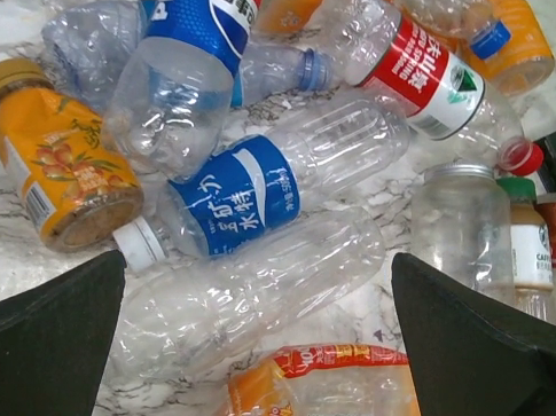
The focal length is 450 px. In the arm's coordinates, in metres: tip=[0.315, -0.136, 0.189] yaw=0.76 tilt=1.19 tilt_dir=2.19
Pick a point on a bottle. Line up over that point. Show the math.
Bottle: at (171, 103)
Where the gripper would land: (199, 296)
Error right in the picture ≈ -0.026 m
Error up in the picture ≈ 0.099 m
Picture right, in the arm's axes = (cos(yaw), sin(yaw)) = (cos(0.76), sin(0.76)) = (0.725, 0.689)
Picture up, in the arm's axes = (-sin(yaw), cos(yaw)) = (-0.689, 0.725)
Move = error right × picture right + error up × picture up = -0.026 × (0.725, 0.689) + 0.099 × (-0.689, 0.725) = (-0.087, 0.054) m
New position = tip + move = (0.315, -0.136) + (-0.087, 0.054) = (0.228, -0.082) m
Length of the move = √((-0.087)² + 0.054²) = 0.102 m
Lined up to begin with (within 0.02 m)? 0.102 ≥ 0.02, so no
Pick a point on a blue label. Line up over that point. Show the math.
Blue label: at (242, 195)
Where the gripper would land: (199, 296)
Error right in the picture ≈ 0.022 m
Error up in the picture ≈ 0.059 m
Picture right, in the arm's axes = (cos(yaw), sin(yaw)) = (cos(0.76), sin(0.76)) = (0.725, 0.689)
Picture up, in the arm's axes = (-sin(yaw), cos(yaw)) = (-0.689, 0.725)
Move = error right × picture right + error up × picture up = 0.022 × (0.725, 0.689) + 0.059 × (-0.689, 0.725) = (-0.025, 0.058) m
New position = tip + move = (0.315, -0.136) + (-0.025, 0.058) = (0.290, -0.078) m
Length of the move = √((-0.025)² + 0.058²) = 0.063 m
Lined up to begin with (within 0.02 m)? 0.063 ≥ 0.02, so no
